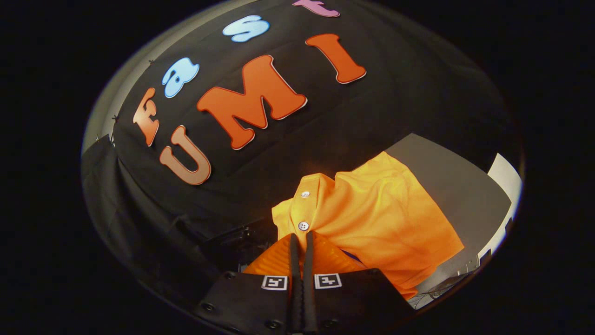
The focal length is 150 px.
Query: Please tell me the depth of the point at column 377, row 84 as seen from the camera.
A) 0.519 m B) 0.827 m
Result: A
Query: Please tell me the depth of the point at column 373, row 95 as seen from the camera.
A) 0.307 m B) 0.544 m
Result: B
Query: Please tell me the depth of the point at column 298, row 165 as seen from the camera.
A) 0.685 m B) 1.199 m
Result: A
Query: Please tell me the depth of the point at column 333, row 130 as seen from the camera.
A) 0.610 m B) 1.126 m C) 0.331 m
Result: A
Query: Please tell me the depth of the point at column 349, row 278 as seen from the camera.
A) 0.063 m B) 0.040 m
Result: A
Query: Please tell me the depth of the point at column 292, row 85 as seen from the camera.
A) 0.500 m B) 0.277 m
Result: A
